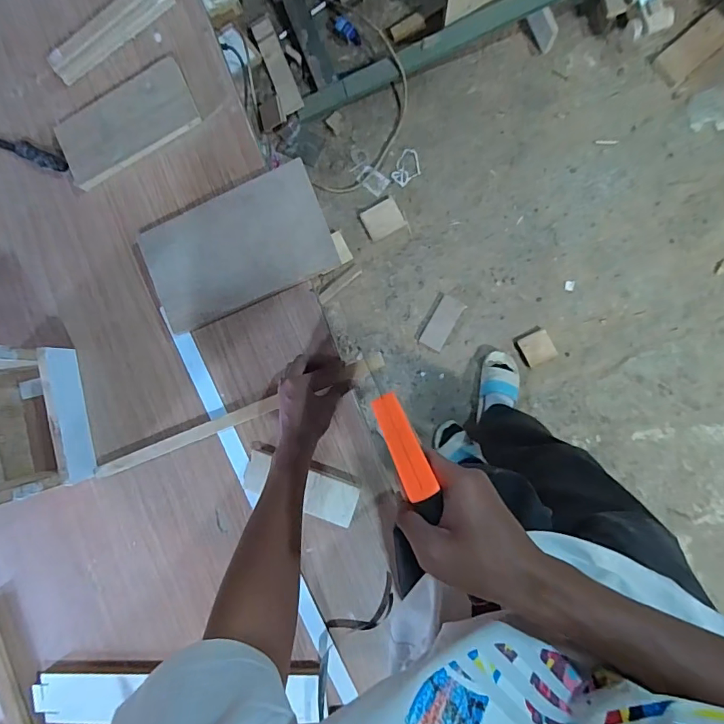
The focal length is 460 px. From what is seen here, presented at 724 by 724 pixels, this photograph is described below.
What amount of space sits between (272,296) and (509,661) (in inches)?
20.04

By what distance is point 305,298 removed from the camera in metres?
0.65

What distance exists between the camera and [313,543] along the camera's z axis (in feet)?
2.11

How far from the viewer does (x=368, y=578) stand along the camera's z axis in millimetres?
639

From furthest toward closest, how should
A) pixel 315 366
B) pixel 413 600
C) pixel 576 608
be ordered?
pixel 315 366
pixel 413 600
pixel 576 608

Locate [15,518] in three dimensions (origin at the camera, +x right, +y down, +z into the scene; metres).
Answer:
(-0.556, 0.252, 0.688)

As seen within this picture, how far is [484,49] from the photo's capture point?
1336 millimetres

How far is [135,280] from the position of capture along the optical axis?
0.68 m

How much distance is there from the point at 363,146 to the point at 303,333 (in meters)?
0.94

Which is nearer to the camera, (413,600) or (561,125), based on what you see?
(413,600)

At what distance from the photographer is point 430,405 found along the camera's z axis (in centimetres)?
138.0

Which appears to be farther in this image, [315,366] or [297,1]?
[297,1]

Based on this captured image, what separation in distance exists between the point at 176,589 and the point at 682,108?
1614 millimetres

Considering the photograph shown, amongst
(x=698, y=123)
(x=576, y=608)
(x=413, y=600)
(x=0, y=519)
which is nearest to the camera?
(x=576, y=608)

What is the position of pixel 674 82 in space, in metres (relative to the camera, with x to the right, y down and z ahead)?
(0.795, -0.708, 1.287)

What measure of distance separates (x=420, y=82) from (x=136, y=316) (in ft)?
3.56

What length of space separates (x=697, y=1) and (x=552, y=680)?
155.5 centimetres

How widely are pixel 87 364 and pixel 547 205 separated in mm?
1215

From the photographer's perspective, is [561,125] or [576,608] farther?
[561,125]

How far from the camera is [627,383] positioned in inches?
50.98

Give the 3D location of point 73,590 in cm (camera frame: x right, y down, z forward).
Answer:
(-46.7, 37.0, 69.1)

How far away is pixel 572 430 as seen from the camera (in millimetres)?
1319

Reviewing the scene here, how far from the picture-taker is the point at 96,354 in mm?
684
